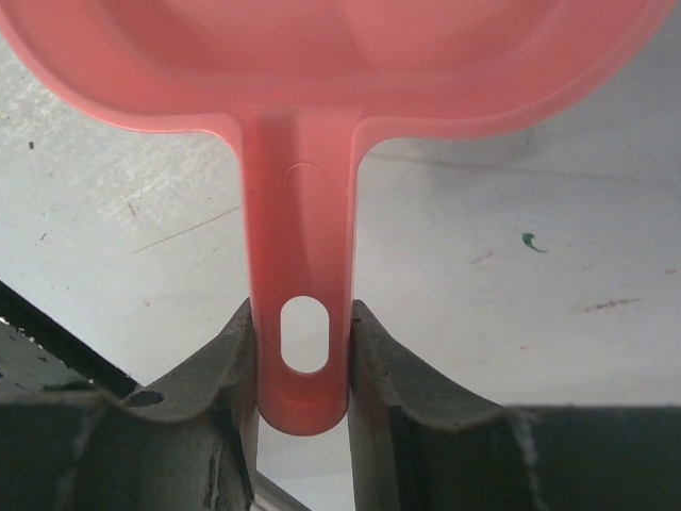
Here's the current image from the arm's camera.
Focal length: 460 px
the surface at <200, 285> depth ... 218 millimeters
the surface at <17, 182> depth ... 189 millimeters
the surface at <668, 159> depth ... 147 millimeters
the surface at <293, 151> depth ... 92 millimeters
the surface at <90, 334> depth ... 262 millimeters
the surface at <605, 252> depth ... 173 millimeters
